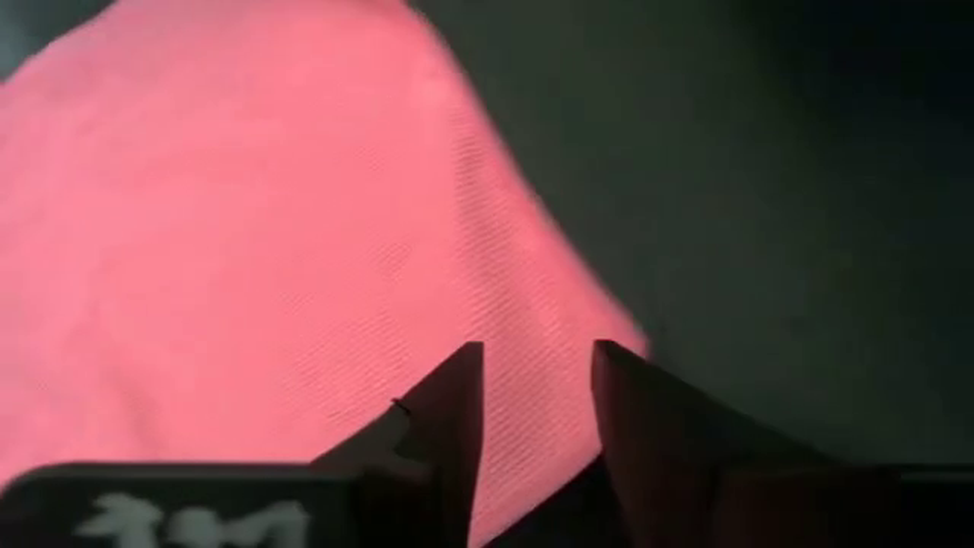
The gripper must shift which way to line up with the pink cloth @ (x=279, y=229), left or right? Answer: Hmm, left.
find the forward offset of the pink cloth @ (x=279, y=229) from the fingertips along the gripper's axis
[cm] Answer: I'd say 8.8cm.
